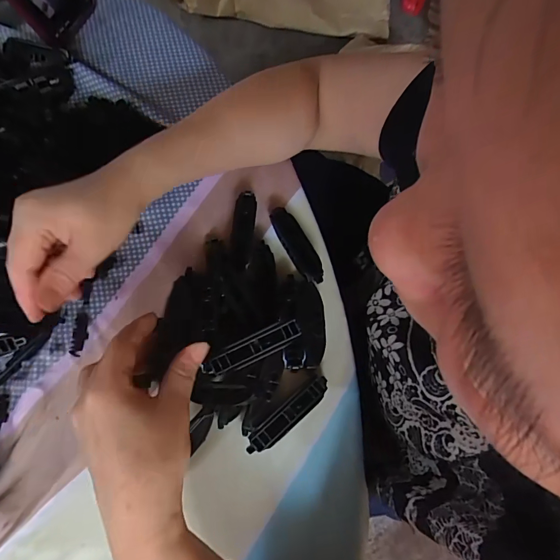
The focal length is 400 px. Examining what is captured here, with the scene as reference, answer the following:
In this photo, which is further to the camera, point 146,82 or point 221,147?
point 146,82

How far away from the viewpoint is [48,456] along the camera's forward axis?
1.056ft

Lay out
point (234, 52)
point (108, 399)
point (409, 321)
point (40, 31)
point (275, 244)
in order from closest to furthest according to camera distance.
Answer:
point (108, 399), point (409, 321), point (275, 244), point (40, 31), point (234, 52)

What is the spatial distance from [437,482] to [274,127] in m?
0.314

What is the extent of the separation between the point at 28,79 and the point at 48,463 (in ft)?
1.179

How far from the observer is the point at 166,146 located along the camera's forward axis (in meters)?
0.301

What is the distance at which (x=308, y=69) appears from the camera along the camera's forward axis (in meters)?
0.366

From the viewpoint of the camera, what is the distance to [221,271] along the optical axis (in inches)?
14.13

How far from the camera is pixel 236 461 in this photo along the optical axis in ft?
1.076

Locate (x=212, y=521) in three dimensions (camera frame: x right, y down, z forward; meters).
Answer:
(-0.053, 0.189, 0.314)

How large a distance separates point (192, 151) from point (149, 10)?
259 mm

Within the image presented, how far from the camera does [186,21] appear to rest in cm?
139.4

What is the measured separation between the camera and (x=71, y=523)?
1.018ft

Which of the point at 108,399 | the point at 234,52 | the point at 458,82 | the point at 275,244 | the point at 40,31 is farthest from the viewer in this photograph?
the point at 234,52

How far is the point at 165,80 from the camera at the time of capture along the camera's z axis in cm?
42.3

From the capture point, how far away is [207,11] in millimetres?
1439

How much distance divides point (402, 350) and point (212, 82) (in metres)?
0.332

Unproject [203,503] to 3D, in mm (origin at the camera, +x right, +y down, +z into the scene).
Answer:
(-61, 177, 318)

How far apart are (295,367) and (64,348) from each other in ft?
0.662

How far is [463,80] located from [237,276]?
25.8cm

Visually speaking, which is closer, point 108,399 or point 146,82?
point 108,399

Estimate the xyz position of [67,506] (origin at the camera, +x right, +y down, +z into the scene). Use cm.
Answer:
(-16.5, 17.6, 31.2)

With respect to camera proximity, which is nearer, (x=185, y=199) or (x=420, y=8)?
(x=185, y=199)
